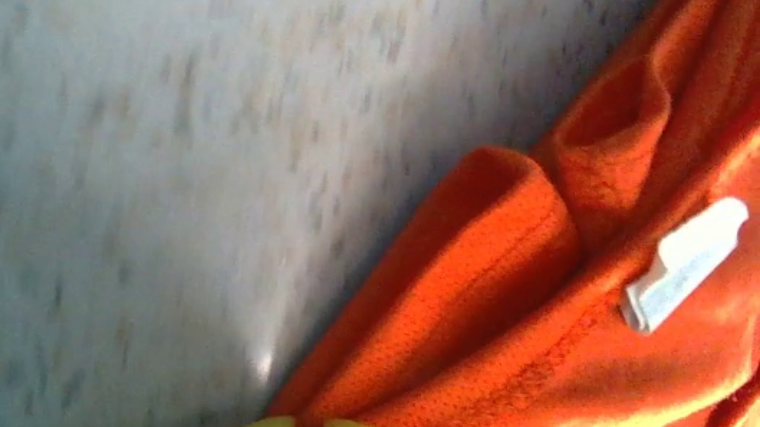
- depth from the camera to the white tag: 9.9 centimeters
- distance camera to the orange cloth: 9.6 centimeters
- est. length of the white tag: 3.1 centimeters
